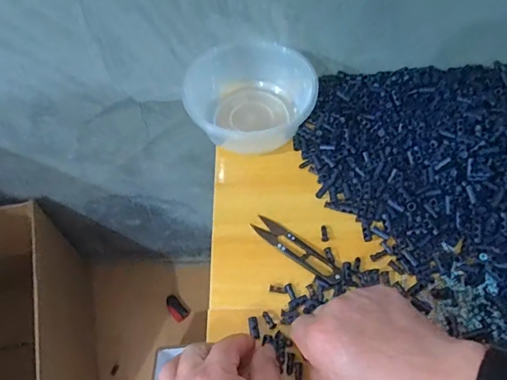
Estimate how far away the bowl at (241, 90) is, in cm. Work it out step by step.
Endpoints: (181, 97), (317, 97)
Real size ≈ 15.1 cm
Size in pixels = 317 - 181 = 136 px
Focal length ≈ 440 px
Depth = focal length × real size / size in pixels = 440 × 15.1 / 136 = 48.9 cm
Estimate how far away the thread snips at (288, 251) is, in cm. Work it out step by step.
Endpoints: (251, 224), (335, 282)
Real size ≈ 9.8 cm
Size in pixels = √((335 - 251)² + (282 - 224)²) = 102 px
Depth = focal length × real size / size in pixels = 440 × 9.8 / 102 = 42.3 cm
